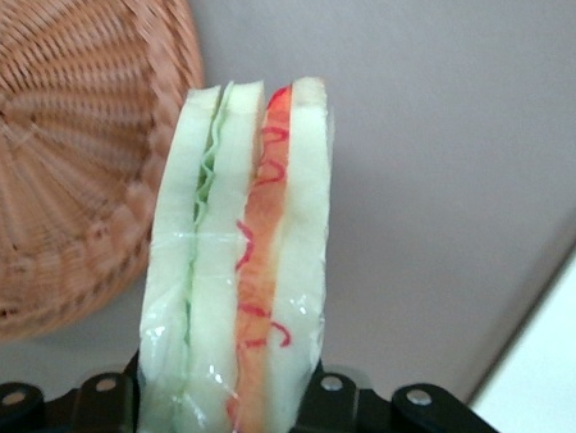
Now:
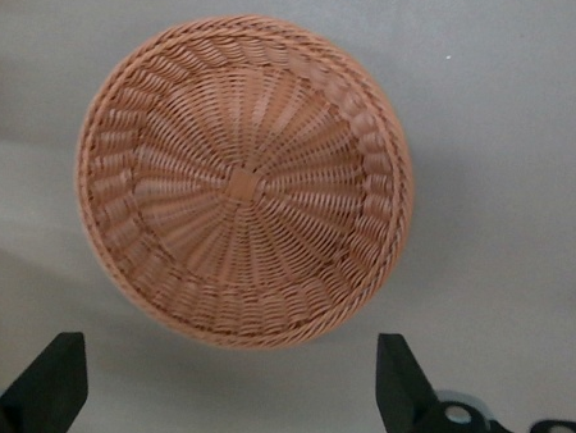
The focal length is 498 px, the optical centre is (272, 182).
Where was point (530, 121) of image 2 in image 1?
[386, 112]
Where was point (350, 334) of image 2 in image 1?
[91, 344]
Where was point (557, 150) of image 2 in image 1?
[410, 161]
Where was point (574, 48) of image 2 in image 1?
[460, 30]
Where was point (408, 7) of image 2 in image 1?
out of view
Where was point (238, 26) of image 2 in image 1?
out of view
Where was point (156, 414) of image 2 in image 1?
out of view
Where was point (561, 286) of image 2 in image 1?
[374, 338]
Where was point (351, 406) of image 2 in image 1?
out of view
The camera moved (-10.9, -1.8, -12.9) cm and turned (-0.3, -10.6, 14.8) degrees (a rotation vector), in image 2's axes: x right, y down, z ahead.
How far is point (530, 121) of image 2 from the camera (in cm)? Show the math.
Match in image 1: (386, 112)
Lens distortion: small
Without the rotation = (386, 112) rotated by (0.3, 10.6, -14.8) degrees = (463, 64)
Shift in x = 463 - 530 = -67 px
Pixels from centre = 463 - 272 = 191 px
Depth = (focal length * move right - pixels from centre * move ahead) / shift = (498 * (-10.9) - 191 * (-12.9)) / (-67) = (-5428.2 - (-2463.9)) / (-67) = -2964.3 / (-67) = 44.2 cm
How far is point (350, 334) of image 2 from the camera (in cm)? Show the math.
Match in image 1: (91, 344)
Lens distortion: small
Without the rotation = (91, 344) rotated by (0.3, 10.6, -14.8) degrees = (233, 362)
Shift in x = 233 - 350 = -117 px
Pixels from centre = 233 - 272 = -39 px
Depth = (focal length * move right - pixels from centre * move ahead) / shift = (498 * (-10.9) - (-39) * (-12.9)) / (-117) = (-5428.2 - 503.1) / (-117) = -5931.3 / (-117) = 50.7 cm
